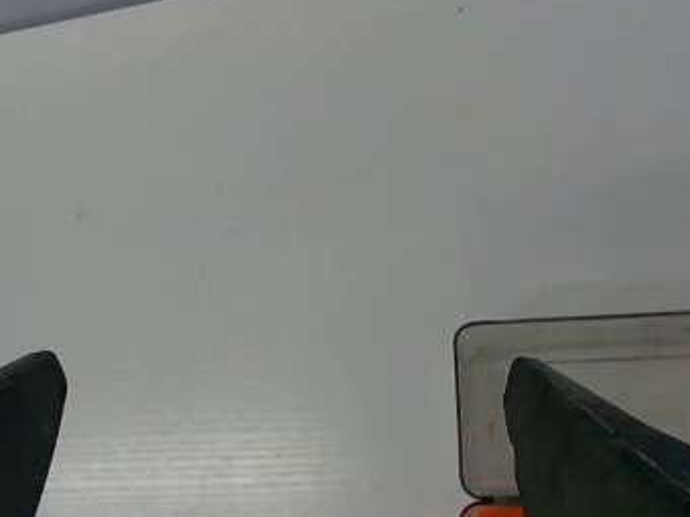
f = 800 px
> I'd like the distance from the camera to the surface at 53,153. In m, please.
Approximately 0.510 m
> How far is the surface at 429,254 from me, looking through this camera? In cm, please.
Approximately 43.9 cm
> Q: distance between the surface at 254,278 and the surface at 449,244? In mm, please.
Approximately 111 mm
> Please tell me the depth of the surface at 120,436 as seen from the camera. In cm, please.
Approximately 44.2 cm
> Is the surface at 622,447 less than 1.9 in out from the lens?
No
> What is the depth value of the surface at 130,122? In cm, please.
Approximately 50.4 cm
